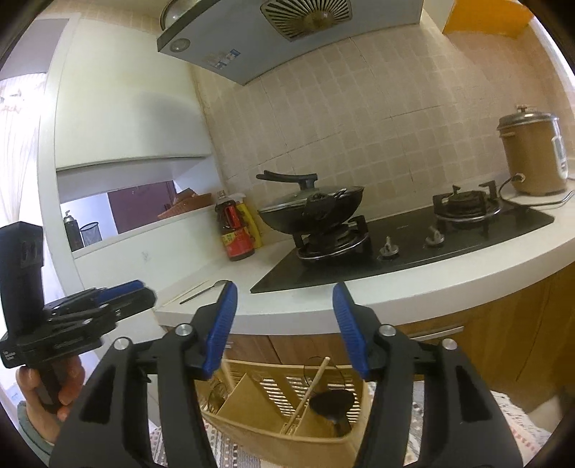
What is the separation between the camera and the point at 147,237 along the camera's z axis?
61.7 cm

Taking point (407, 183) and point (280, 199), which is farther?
point (407, 183)

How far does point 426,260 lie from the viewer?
330 mm

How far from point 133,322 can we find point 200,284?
0.27 metres

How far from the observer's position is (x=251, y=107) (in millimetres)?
877

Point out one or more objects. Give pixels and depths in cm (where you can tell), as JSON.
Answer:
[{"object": "spoon", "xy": [205, 290], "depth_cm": 61.2}, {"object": "basket", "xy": [258, 437]}, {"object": "black ladle", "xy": [330, 403], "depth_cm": 13.8}]

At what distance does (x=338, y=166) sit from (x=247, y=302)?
62.2cm

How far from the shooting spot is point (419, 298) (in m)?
0.26

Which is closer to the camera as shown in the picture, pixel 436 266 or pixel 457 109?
pixel 436 266

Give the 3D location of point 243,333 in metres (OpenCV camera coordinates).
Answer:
(-0.086, 0.202, 0.415)

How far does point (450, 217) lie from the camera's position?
1.462 ft

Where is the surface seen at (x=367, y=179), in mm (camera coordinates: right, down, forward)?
(313, -208, 793)

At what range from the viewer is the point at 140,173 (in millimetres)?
765

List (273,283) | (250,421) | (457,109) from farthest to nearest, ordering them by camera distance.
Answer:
(457,109), (273,283), (250,421)

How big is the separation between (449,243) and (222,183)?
955mm

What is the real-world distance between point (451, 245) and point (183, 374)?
0.45m

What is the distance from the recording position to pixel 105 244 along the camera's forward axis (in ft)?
1.56

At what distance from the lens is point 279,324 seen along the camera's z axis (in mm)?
367
